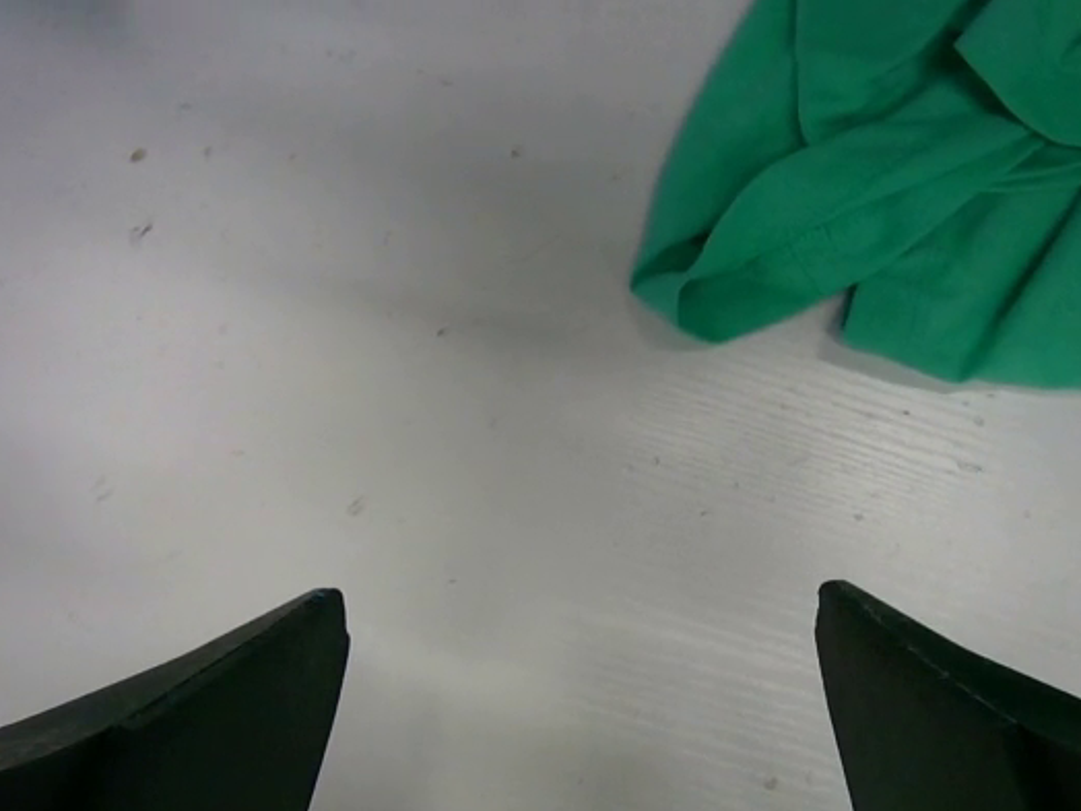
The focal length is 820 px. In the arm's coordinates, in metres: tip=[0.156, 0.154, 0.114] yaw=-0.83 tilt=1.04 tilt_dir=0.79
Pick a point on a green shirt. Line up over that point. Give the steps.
Green shirt: pixel (976, 184)
Where the gripper would land: (621, 614)
Offset right in the picture ≈ 0.106 m
Offset up in the picture ≈ 0.121 m
Picture right, in the arm's axes = (cos(yaw), sin(yaw)) = (cos(-0.83), sin(-0.83)) = (0.675, -0.738)
Picture up, in the arm's axes = (-sin(yaw), cos(yaw)) = (0.738, 0.675)
Move = offset right × picture right + offset up × picture up = 0.106 × (0.675, -0.738) + 0.121 × (0.738, 0.675) = (0.161, 0.003) m
New position = tip + move = (0.156, 0.154) + (0.161, 0.003) = (0.317, 0.157) m
Length of the move = √(0.161² + 0.003²) = 0.161 m
Lined up before the move (within 0.02 m)? 0.161 ≥ 0.02, so no
